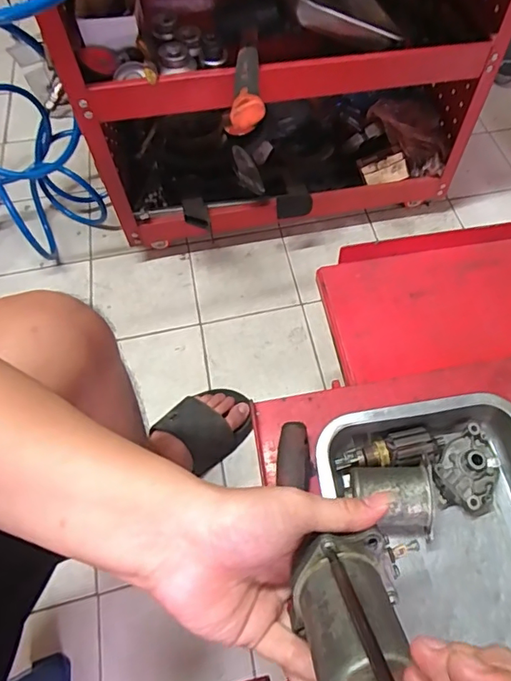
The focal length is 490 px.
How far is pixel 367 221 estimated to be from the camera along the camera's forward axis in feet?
3.435

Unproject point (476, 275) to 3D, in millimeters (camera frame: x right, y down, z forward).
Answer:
(291, -88, 608)

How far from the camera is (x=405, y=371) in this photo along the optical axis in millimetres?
548

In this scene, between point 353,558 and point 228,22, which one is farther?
point 228,22

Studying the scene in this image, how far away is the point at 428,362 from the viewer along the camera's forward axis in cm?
54.8

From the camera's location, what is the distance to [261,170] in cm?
96.3

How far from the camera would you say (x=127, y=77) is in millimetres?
678

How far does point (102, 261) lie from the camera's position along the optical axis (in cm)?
102.5

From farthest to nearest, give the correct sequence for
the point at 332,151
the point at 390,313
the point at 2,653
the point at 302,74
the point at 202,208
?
the point at 332,151
the point at 202,208
the point at 302,74
the point at 390,313
the point at 2,653

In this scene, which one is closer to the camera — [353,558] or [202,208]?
[353,558]

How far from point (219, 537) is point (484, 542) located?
30.7 cm

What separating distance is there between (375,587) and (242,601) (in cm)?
7.8

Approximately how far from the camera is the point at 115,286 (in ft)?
3.264

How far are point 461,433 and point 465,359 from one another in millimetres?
95

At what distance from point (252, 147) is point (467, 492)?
2.492 ft

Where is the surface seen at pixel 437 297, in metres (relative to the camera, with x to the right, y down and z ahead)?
(0.232, -0.058, 0.594)

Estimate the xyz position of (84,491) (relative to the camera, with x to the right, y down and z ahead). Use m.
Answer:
(-0.090, 0.079, 0.292)

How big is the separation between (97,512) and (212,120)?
0.895 m

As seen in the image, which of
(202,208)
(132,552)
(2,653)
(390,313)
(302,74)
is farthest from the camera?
(202,208)

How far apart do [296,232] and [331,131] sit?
23.0 cm

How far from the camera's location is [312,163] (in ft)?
3.180

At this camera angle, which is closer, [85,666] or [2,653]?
[2,653]

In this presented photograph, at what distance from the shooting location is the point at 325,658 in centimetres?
25.4
